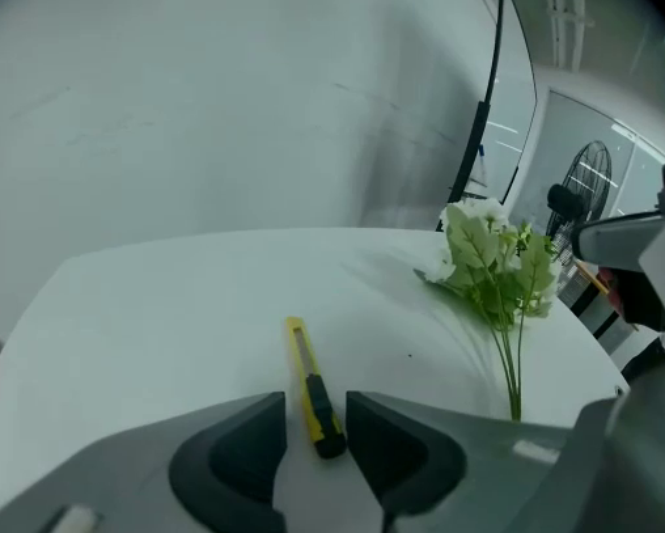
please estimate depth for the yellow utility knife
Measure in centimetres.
10.0 cm

